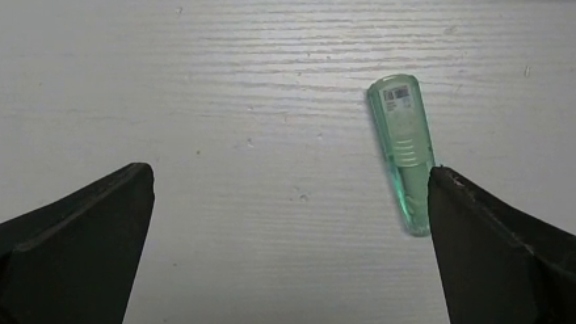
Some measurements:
[request] Edge to edge, how wide is the pale green stubby tube at [396, 101]?
A. 1.1 cm
B. 2.4 cm
C. 0.5 cm
D. 0.2 cm
[reply] B. 2.4 cm
[request] Camera-to-pale green stubby tube at [396, 101] range?
A. 27.0 cm
B. 12.6 cm
[reply] A. 27.0 cm
[request] Next: overall length of the pale green stubby tube at [396, 101].
A. 20.6 cm
B. 32.0 cm
C. 8.5 cm
D. 13.2 cm
[reply] C. 8.5 cm
